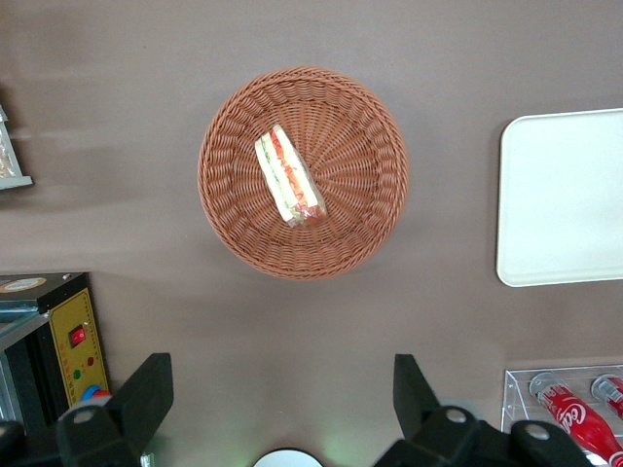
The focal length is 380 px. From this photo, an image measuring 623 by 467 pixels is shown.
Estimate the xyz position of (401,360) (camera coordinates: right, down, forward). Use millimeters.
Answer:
(32, 45, 139)

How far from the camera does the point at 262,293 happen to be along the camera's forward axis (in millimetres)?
624

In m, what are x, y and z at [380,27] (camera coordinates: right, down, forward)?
(0.092, -0.296, 0.526)

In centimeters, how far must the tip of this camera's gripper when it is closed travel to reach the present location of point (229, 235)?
40.3

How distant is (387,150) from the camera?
525 millimetres

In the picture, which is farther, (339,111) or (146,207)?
(146,207)

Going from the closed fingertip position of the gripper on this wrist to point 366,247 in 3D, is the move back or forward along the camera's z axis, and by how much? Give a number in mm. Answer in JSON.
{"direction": "forward", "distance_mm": 385}

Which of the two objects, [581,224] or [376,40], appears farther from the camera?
[581,224]

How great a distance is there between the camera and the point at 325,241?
1.918 ft

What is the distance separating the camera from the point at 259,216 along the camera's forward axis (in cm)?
58.0

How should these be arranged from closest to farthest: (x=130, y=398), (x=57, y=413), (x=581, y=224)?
(x=130, y=398)
(x=57, y=413)
(x=581, y=224)

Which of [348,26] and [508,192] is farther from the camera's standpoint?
[508,192]

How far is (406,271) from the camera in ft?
2.01

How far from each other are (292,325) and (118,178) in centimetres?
36.3

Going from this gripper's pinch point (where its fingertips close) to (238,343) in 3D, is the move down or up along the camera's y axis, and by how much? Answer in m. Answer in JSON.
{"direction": "down", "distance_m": 0.128}

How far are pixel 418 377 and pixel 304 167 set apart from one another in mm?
397

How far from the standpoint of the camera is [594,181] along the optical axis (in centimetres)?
57.2

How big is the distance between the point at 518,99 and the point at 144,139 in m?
0.56

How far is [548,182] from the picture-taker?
1.882 ft

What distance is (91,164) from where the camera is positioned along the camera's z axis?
0.58 metres

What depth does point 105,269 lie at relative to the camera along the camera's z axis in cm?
61.7

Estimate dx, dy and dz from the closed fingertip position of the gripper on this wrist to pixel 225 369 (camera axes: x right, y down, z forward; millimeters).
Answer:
(-143, 177, 496)

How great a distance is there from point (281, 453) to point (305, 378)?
148mm

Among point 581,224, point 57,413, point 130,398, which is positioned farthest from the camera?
point 581,224

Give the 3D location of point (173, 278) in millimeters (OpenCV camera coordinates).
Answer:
(-231, 66, 620)

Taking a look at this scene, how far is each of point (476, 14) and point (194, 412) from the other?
2.573 ft

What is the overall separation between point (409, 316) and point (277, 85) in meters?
0.41
